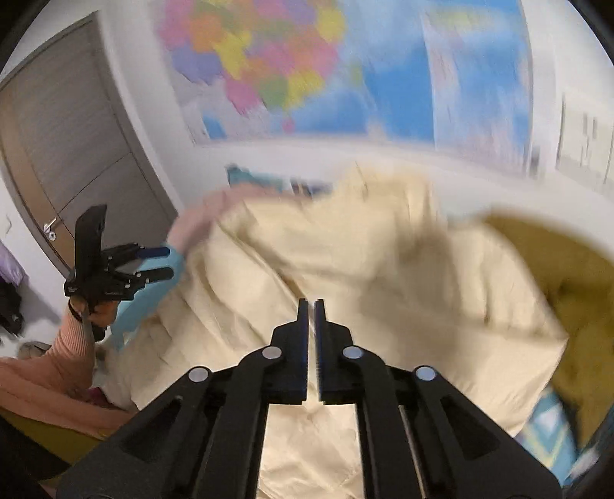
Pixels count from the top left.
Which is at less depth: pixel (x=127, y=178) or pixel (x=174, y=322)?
pixel (x=174, y=322)
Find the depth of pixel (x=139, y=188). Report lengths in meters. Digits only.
1.210
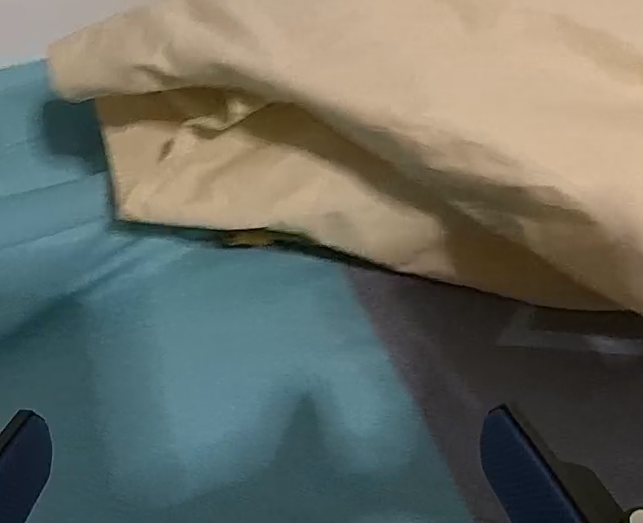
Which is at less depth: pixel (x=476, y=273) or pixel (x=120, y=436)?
pixel (x=120, y=436)
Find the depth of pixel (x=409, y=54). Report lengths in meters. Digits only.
0.230
